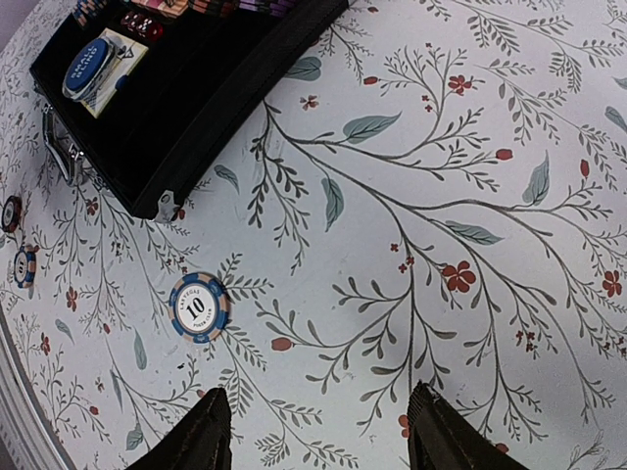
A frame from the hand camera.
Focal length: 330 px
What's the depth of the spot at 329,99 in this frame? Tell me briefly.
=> I'd estimate 18.0 cm.
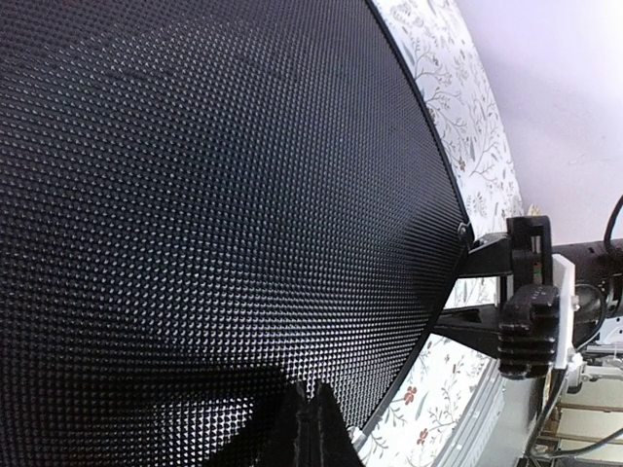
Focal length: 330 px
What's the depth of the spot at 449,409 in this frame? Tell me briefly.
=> I'd estimate 29.3 cm.
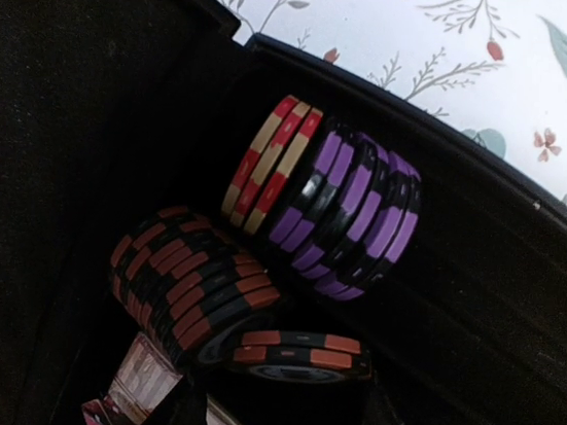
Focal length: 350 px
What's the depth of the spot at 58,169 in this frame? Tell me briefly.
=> I'd estimate 9.5 cm.
